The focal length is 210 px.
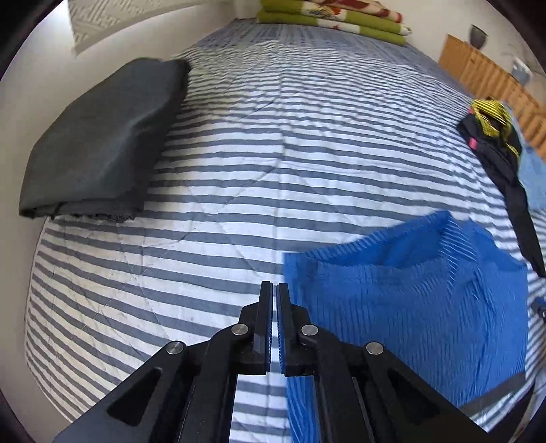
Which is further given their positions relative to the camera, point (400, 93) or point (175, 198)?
point (400, 93)

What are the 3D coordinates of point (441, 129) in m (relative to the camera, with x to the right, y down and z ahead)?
(0.330, -0.202, 0.279)

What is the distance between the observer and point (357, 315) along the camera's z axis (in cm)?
15.4

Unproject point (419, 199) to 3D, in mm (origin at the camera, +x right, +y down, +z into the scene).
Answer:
(178, -39, 212)

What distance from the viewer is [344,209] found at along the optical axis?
0.679ft

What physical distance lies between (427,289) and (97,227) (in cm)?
38.9

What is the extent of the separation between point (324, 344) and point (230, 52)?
2.253ft

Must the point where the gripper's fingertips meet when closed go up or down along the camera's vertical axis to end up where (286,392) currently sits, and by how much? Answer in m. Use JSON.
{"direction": "down", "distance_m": 0.092}

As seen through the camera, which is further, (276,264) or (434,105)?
(434,105)

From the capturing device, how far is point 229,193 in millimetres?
217

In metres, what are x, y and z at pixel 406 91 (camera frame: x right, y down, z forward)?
(0.308, -0.328, 0.336)

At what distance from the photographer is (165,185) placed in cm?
22.5

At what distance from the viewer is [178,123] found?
277 mm

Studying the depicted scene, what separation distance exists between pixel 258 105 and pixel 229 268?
0.255 meters

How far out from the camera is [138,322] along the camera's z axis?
6.31 inches

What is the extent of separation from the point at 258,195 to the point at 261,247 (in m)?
0.058

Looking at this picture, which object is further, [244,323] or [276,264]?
[276,264]

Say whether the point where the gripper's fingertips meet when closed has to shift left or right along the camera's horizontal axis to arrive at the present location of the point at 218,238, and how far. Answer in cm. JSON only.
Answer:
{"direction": "left", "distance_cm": 5.4}

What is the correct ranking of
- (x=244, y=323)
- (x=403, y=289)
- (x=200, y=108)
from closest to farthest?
(x=244, y=323), (x=403, y=289), (x=200, y=108)

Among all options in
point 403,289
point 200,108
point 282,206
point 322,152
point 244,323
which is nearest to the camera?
point 244,323

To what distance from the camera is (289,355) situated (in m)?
0.068

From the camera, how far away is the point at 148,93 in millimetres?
189

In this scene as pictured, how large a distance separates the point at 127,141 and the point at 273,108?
216 mm

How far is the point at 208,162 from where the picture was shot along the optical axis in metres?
0.237

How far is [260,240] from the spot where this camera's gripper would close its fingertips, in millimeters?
70

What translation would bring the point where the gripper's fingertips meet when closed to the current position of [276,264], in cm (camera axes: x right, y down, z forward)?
(0.2, -0.5, 5.4)

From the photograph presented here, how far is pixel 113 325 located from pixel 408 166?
0.406 m
